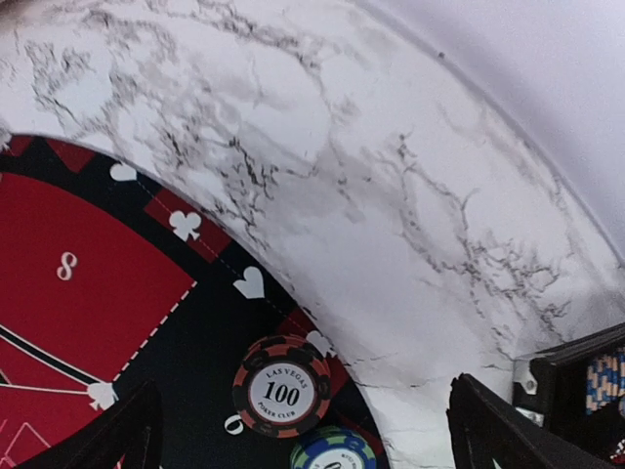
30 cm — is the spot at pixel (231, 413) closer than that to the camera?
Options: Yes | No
Yes

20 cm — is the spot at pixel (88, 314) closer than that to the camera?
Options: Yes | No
Yes

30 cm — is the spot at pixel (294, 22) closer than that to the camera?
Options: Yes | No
Yes

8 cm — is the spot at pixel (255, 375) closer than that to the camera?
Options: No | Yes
No

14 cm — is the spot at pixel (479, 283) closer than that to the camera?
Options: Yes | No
No

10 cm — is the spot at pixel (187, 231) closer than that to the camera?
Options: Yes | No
No

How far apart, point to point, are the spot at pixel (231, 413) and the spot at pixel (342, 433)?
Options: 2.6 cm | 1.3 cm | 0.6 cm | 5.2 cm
5.2 cm

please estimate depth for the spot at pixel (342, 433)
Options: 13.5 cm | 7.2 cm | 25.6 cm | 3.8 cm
13.5 cm

